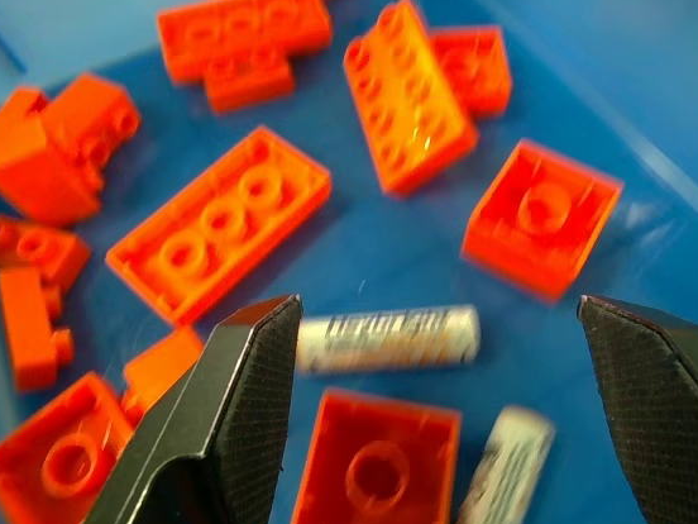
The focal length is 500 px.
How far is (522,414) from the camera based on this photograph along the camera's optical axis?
0.402ft

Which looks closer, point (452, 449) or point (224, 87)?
point (452, 449)

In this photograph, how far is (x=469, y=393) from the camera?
12.9 cm

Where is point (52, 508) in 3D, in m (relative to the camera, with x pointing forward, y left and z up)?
(0.114, 0.069, -0.057)

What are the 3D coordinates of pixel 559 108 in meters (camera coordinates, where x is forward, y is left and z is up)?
(0.174, -0.074, 0.054)

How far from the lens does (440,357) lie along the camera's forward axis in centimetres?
13.1

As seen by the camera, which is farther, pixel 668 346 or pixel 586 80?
pixel 586 80

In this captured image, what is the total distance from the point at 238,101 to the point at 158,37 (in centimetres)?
5.0

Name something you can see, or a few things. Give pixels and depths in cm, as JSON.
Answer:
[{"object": "battery", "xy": [388, 337], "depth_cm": 13.1}]

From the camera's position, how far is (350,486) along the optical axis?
11.0cm

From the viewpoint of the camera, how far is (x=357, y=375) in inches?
5.27

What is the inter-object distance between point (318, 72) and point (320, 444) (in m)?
0.138

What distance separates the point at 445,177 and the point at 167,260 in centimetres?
9.0

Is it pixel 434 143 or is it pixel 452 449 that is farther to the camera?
pixel 434 143

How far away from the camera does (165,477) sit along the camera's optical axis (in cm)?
5.7

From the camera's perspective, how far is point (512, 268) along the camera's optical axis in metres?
0.142

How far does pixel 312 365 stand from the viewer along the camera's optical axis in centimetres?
13.2

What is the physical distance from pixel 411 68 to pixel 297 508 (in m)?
0.135
